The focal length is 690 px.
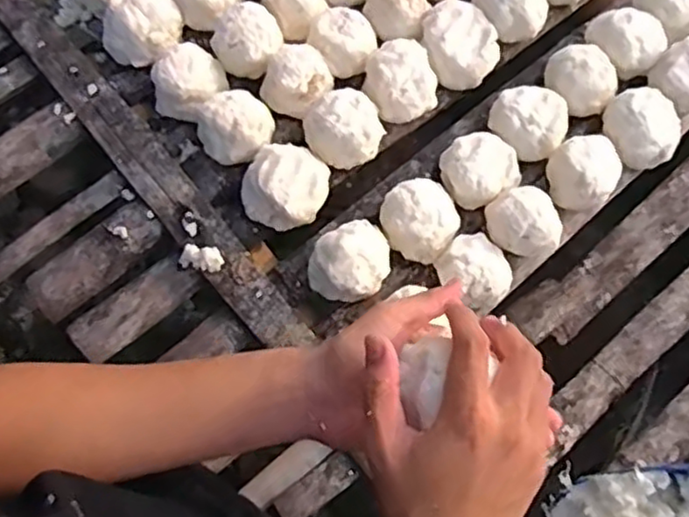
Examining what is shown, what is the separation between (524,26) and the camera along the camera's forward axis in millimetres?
704

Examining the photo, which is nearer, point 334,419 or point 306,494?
point 334,419

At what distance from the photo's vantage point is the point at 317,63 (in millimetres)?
677

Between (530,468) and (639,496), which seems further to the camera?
(639,496)

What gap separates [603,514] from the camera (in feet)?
1.773

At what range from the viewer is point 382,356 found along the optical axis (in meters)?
0.394

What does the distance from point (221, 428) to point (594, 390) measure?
0.382 meters

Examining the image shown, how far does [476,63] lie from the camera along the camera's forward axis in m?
0.692

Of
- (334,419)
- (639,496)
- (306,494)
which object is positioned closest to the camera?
(334,419)

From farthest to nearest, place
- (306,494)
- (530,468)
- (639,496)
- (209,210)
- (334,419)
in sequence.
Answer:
(209,210) → (306,494) → (639,496) → (334,419) → (530,468)

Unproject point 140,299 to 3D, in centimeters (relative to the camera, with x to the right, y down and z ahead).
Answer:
(-19.3, 3.8, 65.0)

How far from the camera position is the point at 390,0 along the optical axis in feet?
2.272

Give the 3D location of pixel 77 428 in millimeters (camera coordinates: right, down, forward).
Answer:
(-155, 99, 400)

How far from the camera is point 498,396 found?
396 mm

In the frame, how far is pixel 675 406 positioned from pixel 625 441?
0.199 ft

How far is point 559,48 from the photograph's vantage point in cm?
72.5

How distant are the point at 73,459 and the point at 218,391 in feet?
0.295

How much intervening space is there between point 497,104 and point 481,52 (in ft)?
0.187

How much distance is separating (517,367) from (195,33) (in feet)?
1.649

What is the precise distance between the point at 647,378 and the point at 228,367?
434 millimetres

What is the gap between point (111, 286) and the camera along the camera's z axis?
658 mm

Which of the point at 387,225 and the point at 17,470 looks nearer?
the point at 17,470

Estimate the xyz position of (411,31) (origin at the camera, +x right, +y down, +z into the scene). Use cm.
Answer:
(6.9, -23.3, 70.2)
